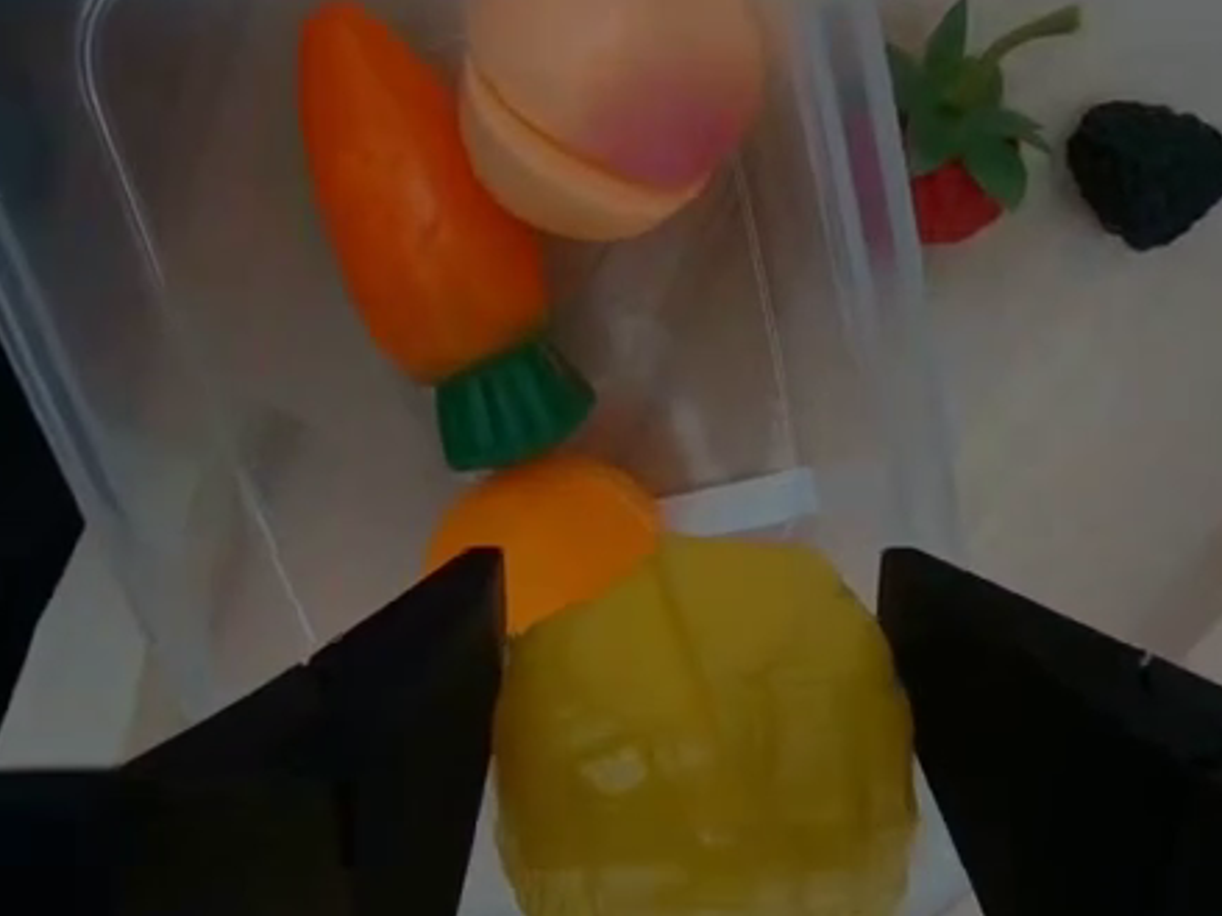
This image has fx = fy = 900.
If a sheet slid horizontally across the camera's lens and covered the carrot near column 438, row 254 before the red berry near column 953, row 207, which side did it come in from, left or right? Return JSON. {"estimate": "left"}
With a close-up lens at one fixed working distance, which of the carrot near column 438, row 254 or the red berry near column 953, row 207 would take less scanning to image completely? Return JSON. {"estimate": "the red berry"}
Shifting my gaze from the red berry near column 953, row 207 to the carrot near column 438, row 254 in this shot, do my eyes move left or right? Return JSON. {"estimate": "left"}
